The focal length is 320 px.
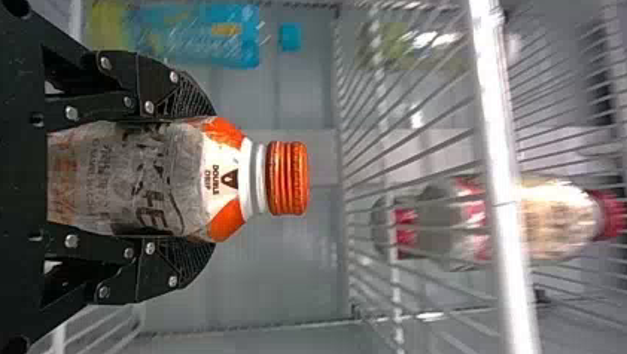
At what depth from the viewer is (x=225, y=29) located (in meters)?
0.32

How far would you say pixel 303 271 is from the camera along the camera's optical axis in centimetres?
47.0

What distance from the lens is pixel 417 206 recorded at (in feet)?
0.77

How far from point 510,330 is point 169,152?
0.558 feet

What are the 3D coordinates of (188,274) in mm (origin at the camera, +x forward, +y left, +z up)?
(158, 61, -48)

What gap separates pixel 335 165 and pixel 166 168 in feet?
1.16

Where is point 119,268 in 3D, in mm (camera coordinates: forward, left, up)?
(120, 72, -34)

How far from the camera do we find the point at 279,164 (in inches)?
6.06

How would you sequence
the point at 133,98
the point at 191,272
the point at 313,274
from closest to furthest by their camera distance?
the point at 133,98
the point at 191,272
the point at 313,274

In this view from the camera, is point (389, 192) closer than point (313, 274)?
Yes

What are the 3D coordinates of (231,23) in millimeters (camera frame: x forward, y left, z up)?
(321, 82, 154)

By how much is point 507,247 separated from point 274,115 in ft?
1.33

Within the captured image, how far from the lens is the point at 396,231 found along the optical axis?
0.30 metres

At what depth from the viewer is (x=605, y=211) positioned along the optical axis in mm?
222

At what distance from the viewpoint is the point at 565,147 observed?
50.2cm

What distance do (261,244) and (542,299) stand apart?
421 mm

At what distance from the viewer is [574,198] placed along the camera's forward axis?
20.4cm

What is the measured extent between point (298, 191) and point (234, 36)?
235 millimetres

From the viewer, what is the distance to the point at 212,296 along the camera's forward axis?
451 mm

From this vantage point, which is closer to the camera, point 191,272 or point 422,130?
point 191,272

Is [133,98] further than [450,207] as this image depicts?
No

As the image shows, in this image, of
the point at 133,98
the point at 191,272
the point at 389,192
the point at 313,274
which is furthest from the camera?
the point at 313,274

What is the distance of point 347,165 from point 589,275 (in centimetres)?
41.1
